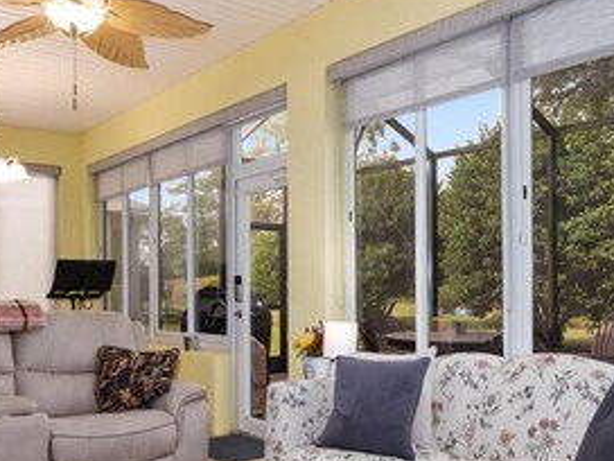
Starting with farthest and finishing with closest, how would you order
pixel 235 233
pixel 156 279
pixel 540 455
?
pixel 156 279
pixel 235 233
pixel 540 455

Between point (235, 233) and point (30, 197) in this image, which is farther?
point (30, 197)

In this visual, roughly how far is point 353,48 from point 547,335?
6.84ft

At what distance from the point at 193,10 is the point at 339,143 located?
123 centimetres

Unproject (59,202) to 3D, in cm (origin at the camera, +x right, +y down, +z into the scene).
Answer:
(-262, -28, 825)

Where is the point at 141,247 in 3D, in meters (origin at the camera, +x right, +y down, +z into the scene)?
(-1.57, 0.18, 7.31)

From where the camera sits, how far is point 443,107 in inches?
155

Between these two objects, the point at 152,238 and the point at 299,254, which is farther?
the point at 152,238

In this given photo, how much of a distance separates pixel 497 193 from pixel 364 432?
1342 millimetres

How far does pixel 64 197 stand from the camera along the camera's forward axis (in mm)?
8292

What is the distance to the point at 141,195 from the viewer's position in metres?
7.29

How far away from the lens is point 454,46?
3.81 meters

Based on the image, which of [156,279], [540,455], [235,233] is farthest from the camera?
[156,279]

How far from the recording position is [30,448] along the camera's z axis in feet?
11.5

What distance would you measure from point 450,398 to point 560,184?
3.57ft

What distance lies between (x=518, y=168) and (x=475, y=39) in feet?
2.39

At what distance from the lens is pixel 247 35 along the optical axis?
524 cm

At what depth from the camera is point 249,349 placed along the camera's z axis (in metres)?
5.58

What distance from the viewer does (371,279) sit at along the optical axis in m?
4.39

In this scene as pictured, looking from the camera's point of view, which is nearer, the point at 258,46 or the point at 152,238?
the point at 258,46

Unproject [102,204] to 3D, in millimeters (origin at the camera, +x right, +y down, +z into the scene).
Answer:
(-2144, -255, 8150)

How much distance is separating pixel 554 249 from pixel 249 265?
2816mm

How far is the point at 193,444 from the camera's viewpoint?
3.95 meters
